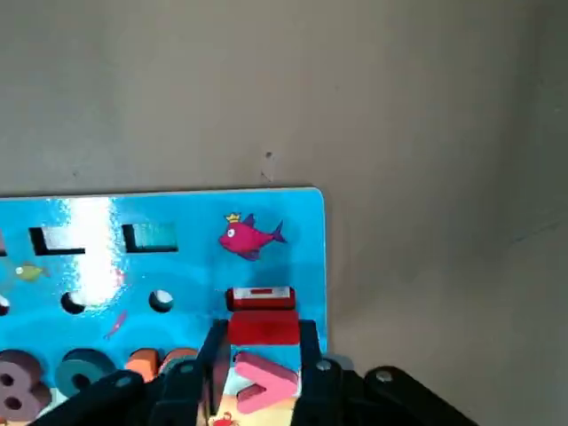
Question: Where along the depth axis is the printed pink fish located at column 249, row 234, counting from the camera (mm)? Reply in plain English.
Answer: The printed pink fish located at column 249, row 234 sits about 157 mm away.

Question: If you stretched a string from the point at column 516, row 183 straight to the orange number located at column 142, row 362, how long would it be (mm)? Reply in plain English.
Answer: I get 196 mm.

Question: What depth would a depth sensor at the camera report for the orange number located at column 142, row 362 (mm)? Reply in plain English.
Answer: Maybe 171 mm.

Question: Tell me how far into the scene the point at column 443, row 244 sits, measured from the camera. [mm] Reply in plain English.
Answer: The point at column 443, row 244 sits about 160 mm away.

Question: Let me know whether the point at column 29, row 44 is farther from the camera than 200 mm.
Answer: No

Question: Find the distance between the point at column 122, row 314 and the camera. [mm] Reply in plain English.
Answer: About 170 mm from the camera.

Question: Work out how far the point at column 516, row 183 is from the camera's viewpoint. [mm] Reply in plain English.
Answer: Approximately 151 mm.

